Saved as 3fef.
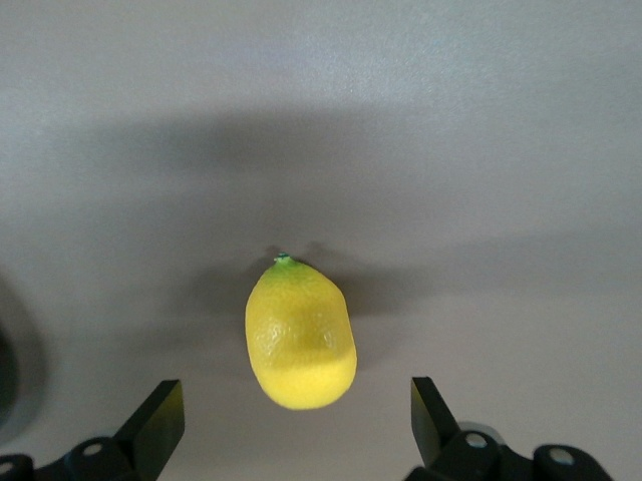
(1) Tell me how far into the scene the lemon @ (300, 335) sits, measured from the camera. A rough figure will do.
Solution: 196 millimeters.
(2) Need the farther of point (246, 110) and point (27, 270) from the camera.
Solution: Point (27, 270).
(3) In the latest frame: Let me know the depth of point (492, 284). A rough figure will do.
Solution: 242 millimeters.
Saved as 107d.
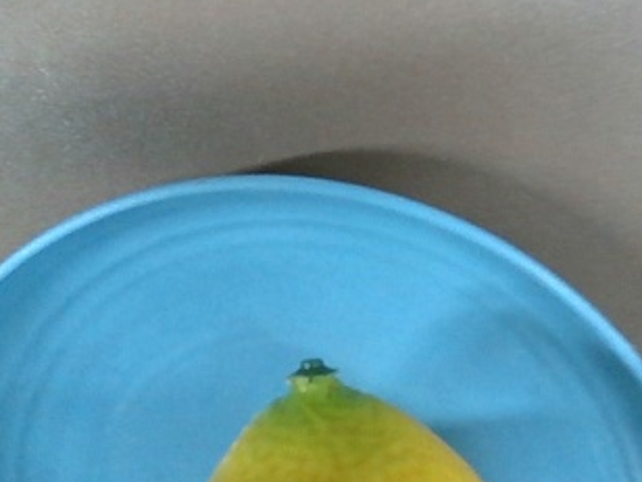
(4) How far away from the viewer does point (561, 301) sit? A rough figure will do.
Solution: 164 millimeters.
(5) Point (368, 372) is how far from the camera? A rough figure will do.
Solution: 195 millimeters.
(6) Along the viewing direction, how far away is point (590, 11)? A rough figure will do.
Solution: 171 millimeters.
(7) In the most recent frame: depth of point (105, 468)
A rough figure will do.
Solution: 216 millimeters.
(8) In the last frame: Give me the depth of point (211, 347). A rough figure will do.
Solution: 202 millimeters.
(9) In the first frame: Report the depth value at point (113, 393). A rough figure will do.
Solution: 278 millimeters.
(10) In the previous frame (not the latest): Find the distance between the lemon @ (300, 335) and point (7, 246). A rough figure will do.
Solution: 199 millimeters.
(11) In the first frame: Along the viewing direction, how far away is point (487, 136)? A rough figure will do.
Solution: 213 millimeters.
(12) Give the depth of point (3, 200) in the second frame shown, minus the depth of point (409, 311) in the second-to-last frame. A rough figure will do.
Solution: -39 millimeters.
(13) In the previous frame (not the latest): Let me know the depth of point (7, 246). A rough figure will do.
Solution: 243 millimeters.
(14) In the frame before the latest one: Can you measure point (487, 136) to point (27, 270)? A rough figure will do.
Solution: 293 millimeters.
